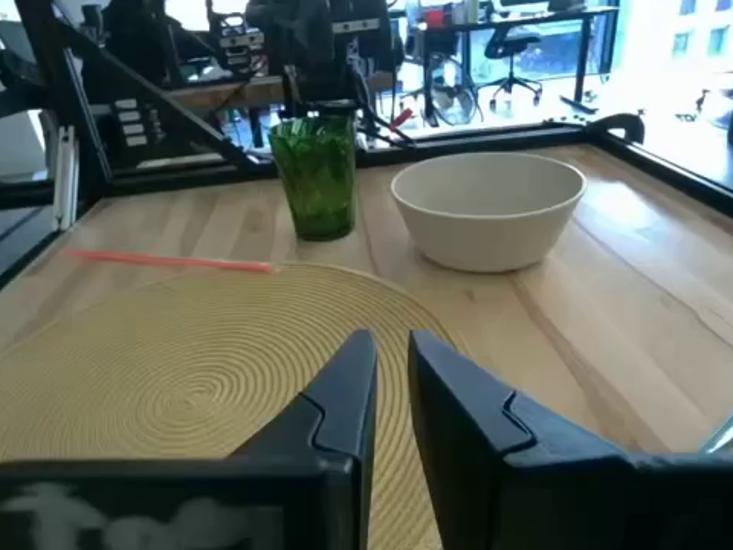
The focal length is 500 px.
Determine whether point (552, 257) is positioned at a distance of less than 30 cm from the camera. no
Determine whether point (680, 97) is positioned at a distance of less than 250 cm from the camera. no
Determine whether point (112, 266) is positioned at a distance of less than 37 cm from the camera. no
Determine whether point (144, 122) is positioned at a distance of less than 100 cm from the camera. yes
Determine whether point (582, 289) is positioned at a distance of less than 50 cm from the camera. yes
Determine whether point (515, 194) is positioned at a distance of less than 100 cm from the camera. yes
